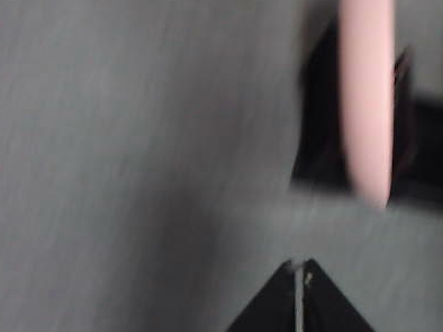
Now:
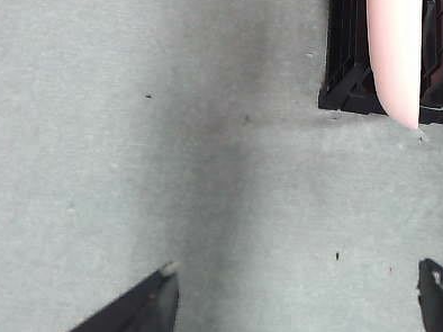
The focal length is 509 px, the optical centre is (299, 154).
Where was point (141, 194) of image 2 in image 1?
[111, 262]
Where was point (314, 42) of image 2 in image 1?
[289, 124]
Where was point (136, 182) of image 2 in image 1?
[107, 250]
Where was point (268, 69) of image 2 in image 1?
[244, 146]
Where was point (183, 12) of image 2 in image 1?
[167, 91]
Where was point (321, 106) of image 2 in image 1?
[294, 183]
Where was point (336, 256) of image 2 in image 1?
hidden
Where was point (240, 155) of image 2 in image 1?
[213, 227]
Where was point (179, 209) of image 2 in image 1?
[148, 279]
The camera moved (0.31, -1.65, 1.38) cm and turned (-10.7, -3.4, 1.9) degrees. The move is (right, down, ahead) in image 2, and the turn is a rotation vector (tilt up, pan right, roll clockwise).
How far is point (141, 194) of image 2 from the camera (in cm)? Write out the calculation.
Same point in image 1: (111, 262)
Lens distortion: small
Without the rotation = (111, 262) rotated by (10.7, 3.4, -1.9) degrees = (150, 170)
Disparity in y = 170 − 194 = -24 px
Pixels from centre = 170 − 154 = 16 px
Depth = (focal length × move down − pixels from centre × move ahead) ÷ disparity = (509 × (-1.65) − 16 × 1.38) ÷ (-24) = (-839.85 − 22.08) ÷ (-24) = -861.93 ÷ (-24) = 35.9 cm
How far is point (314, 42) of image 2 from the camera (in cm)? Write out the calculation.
Same point in image 1: (289, 124)
Lens distortion: small
Without the rotation = (289, 124) rotated by (10.7, 3.4, -1.9) degrees = (317, 26)
Disparity in y = 26 − 42 = -16 px
Pixels from centre = 26 − 154 = -128 px
Depth = (focal length × move down − pixels from centre × move ahead) ÷ disparity = (509 × (-1.65) − (-128) × 1.38) ÷ (-16) = (-839.85 − (-176.64)) ÷ (-16) = -663.21 ÷ (-16) = 41.5 cm
